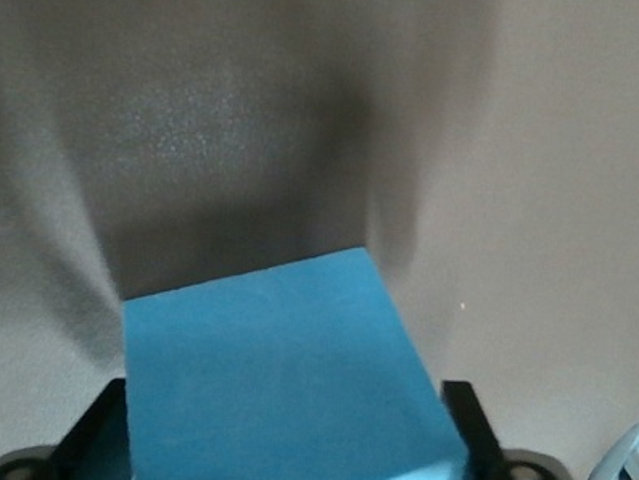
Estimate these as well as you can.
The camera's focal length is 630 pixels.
[request] What distance separates the spot at pixel 5,252 from the camera?
[reply] about 13.1 centimeters
[request] Please report the distance between the lens and the blue block near 285,419.
[reply] about 12.2 centimeters
[request] How far from the camera would you say the spot at pixel 346,366 is?
[reply] about 13.1 centimeters
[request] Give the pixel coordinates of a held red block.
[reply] not in view
